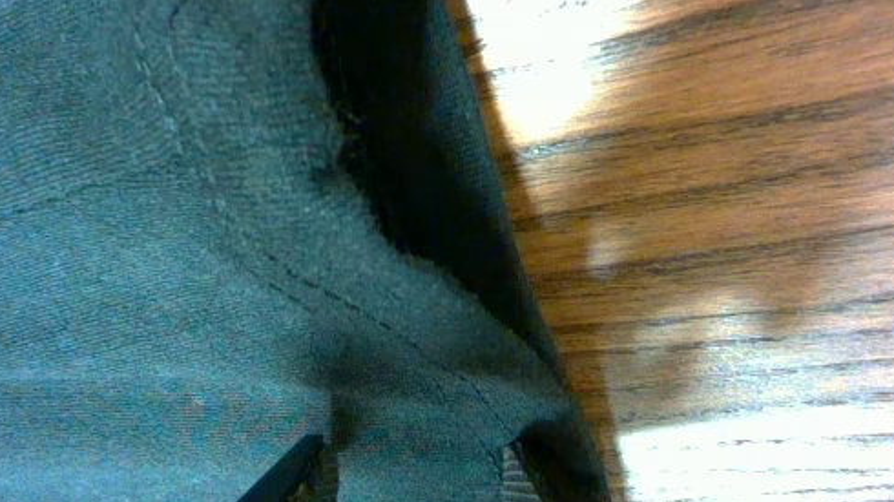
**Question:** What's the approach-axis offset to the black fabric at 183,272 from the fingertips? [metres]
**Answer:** 0.01

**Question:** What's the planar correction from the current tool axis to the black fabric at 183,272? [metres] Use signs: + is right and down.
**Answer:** -0.04, -0.03

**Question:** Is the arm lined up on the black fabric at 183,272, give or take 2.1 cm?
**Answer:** No

